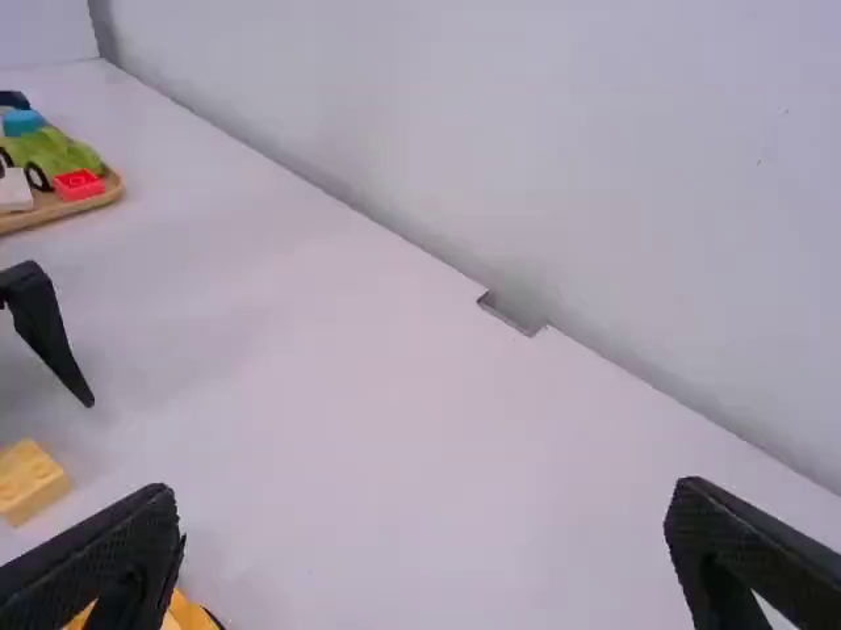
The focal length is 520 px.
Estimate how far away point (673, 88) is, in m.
0.36
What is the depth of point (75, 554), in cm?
6.8
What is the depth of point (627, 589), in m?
0.31
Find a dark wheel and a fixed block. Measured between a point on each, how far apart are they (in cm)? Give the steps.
Dark wheel: pixel (36, 177), depth ≈ 49.2 cm
Fixed block: pixel (76, 184), depth ≈ 48.3 cm
Gap across the image ≈ 4.7 cm
Depth gap = 49.2 − 48.3 = 0.9 cm
Total distance = √(gap across the image² + depth gap²) = √(4.7² + 0.9²) = 4.8 cm
